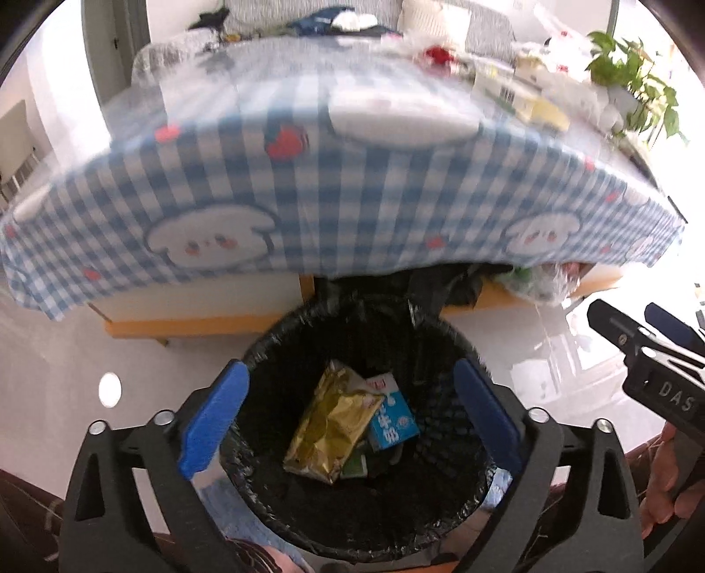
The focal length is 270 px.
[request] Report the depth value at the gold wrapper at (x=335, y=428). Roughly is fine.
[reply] Roughly 35 cm
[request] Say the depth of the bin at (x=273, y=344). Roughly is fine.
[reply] Roughly 27 cm
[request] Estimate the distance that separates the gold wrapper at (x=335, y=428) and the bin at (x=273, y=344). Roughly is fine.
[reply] Roughly 17 cm
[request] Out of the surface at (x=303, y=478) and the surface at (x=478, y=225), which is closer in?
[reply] The surface at (x=478, y=225)
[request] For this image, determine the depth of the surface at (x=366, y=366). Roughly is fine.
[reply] Roughly 37 cm
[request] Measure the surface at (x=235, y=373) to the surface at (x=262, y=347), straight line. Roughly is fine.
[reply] Roughly 17 cm
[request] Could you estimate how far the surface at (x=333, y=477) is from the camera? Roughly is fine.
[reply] Roughly 32 cm
